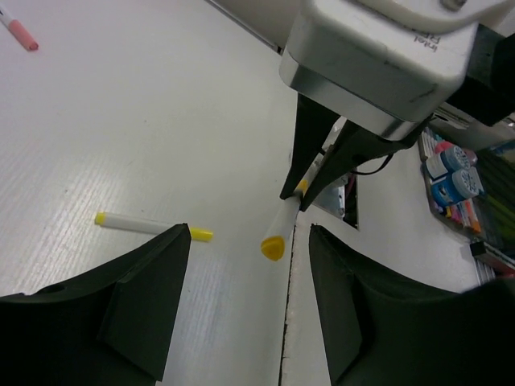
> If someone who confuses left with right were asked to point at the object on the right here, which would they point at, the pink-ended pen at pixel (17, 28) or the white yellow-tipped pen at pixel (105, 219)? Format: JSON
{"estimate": "the pink-ended pen"}
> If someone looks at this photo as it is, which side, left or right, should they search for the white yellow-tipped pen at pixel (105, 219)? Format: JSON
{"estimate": "left"}
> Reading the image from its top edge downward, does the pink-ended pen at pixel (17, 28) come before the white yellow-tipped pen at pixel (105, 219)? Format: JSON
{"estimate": "yes"}
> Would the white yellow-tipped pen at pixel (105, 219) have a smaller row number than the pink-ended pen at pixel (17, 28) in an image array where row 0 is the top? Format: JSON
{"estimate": "no"}
